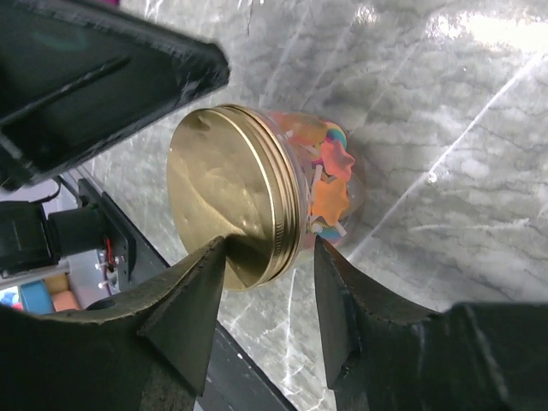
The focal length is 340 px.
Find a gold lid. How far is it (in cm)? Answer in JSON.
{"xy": [231, 175], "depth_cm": 13.3}
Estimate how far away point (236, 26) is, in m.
0.216
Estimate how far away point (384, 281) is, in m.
0.171
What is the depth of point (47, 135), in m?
0.123
